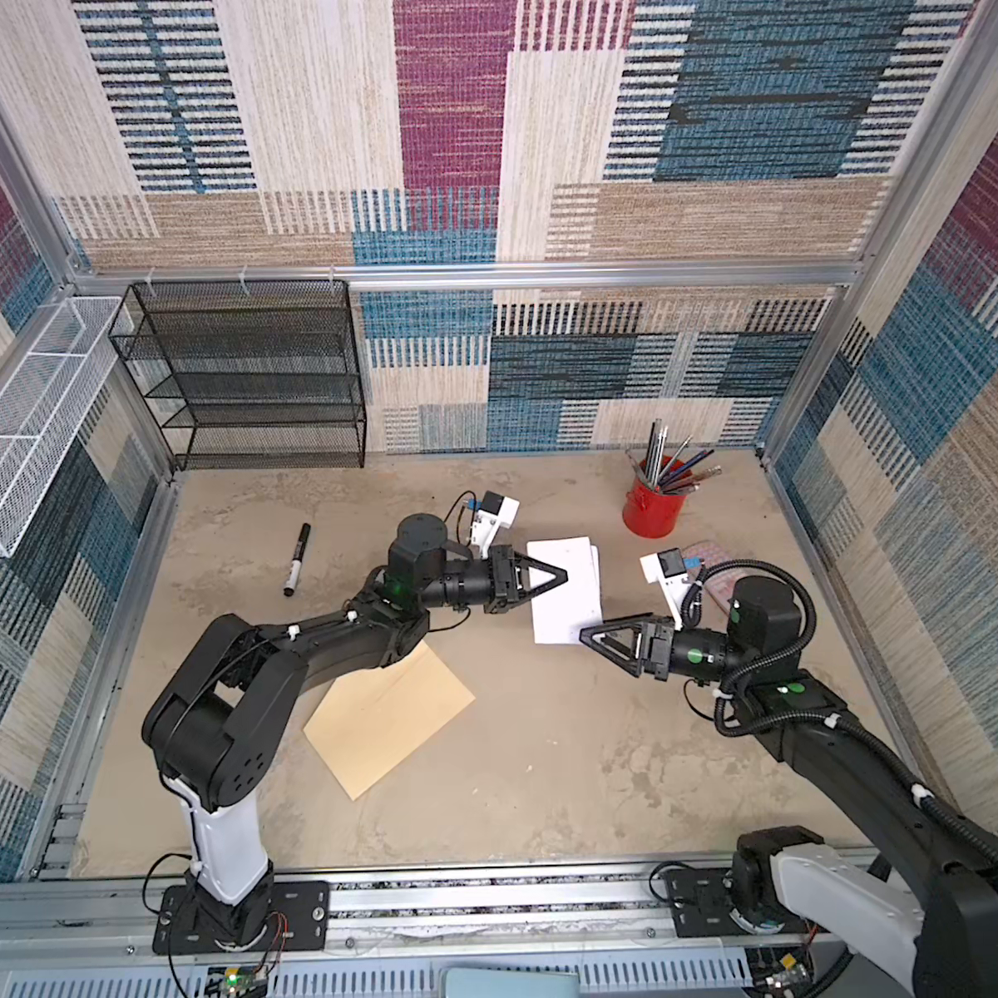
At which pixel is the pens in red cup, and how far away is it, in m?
(669, 471), 1.069 m
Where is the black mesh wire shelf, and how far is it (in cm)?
(230, 368), 110.9 cm
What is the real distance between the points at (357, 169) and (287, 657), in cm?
66.7
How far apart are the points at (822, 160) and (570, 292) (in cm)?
36.7
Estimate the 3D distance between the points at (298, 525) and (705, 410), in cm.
79.2
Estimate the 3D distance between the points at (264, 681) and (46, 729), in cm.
59.8
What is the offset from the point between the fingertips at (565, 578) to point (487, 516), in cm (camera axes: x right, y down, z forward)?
-9.7, -7.7, 0.6
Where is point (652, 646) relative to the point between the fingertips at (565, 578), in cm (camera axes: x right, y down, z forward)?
7.6, 6.5, -9.8
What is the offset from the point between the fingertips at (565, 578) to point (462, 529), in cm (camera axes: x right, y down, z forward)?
-12.8, -6.1, 2.7
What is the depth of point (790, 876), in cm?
62.4
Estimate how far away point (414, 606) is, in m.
0.721
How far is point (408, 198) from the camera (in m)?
0.878
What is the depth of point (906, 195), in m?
0.858
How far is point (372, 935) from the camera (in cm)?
74.0
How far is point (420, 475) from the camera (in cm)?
120.4
